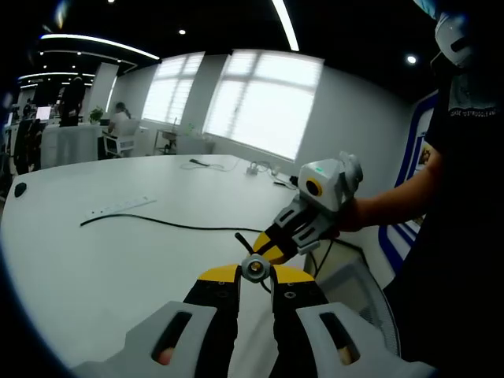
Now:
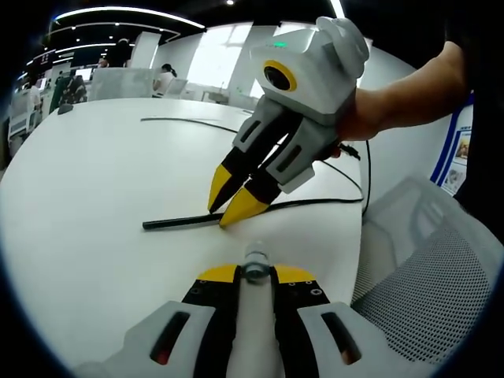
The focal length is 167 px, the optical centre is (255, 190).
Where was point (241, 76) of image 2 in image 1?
[193, 111]
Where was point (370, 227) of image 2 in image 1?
hidden
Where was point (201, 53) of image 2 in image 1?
[155, 86]
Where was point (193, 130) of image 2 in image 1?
[126, 235]
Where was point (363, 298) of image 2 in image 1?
out of view
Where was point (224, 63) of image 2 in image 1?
[177, 97]
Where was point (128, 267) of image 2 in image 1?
out of view
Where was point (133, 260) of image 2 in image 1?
out of view
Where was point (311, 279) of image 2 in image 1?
on the gripper
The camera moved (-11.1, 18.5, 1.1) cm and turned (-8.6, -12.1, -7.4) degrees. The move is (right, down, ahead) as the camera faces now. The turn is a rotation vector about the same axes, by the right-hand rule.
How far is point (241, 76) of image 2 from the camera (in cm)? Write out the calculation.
Same point in image 1: (193, 111)
Lens distortion: too large to triangulate
Depth by eye ~ 283.2 cm
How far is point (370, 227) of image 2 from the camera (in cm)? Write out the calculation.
Same point in image 1: hidden, so can't triangulate
Depth by eye ~ 29.5 cm
